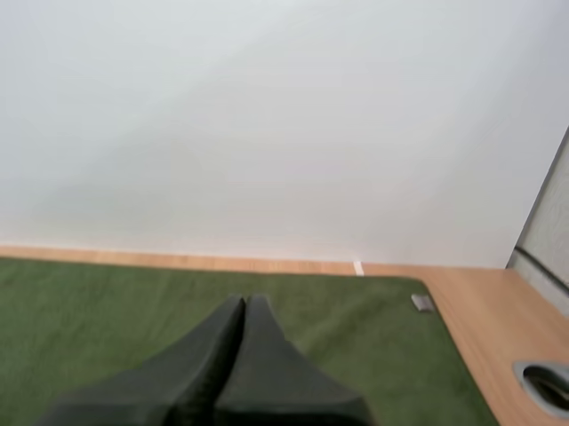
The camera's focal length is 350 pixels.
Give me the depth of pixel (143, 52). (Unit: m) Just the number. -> 0.404
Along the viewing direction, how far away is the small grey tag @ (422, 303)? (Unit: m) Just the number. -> 0.475
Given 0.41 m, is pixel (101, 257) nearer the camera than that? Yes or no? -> no
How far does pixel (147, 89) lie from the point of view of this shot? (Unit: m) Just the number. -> 0.424
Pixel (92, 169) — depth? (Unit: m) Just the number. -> 0.472
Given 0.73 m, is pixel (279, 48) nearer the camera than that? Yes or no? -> yes
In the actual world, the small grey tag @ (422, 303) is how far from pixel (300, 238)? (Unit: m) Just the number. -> 0.198
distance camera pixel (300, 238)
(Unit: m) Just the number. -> 0.535
